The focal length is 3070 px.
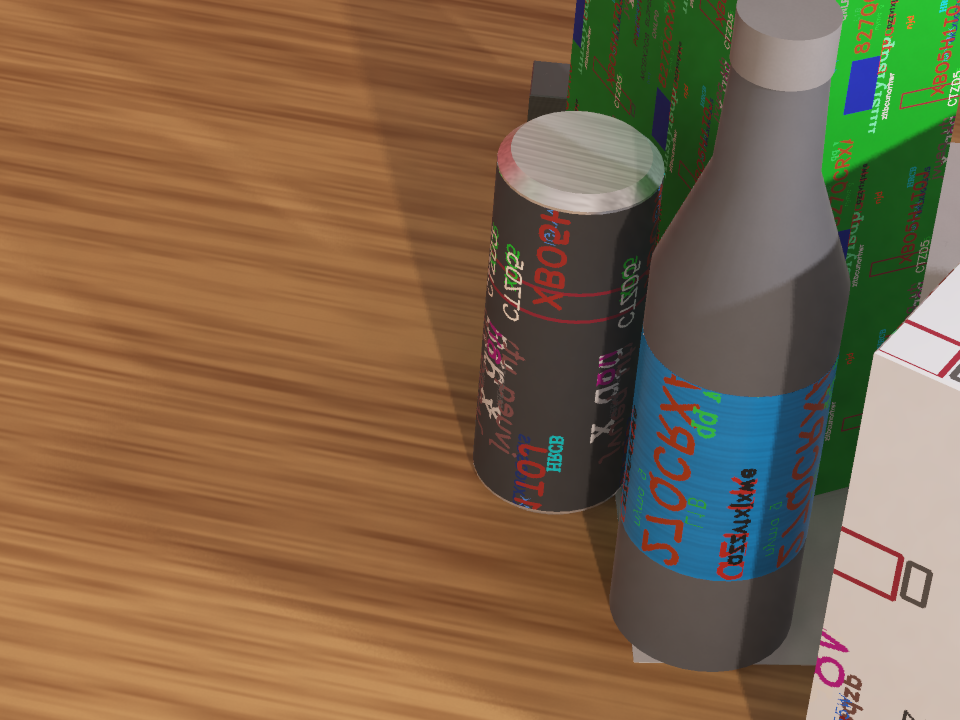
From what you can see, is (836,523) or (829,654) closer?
(829,654)

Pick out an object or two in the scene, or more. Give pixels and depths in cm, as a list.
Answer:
- can (565,309): 97.3 cm

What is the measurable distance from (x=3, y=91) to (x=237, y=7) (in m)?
0.112

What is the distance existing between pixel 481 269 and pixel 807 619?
0.683 ft

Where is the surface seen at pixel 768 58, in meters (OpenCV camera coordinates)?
(0.080, -0.084, 0.851)

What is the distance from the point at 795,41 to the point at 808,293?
84 millimetres

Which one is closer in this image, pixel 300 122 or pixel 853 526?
pixel 853 526

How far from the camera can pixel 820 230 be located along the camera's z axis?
0.891 metres

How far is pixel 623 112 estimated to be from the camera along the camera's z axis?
1059mm

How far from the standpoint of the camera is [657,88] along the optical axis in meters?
1.030

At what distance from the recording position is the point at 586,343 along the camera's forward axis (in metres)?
0.982

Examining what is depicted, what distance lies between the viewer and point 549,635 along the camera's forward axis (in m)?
0.989

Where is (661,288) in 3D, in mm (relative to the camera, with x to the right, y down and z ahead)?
(54, -21, 906)

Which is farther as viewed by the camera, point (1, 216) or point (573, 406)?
point (1, 216)

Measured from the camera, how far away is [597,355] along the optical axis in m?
0.987

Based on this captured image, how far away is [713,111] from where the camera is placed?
0.995 metres

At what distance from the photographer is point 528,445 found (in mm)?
1012

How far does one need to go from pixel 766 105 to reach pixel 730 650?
20.0 cm
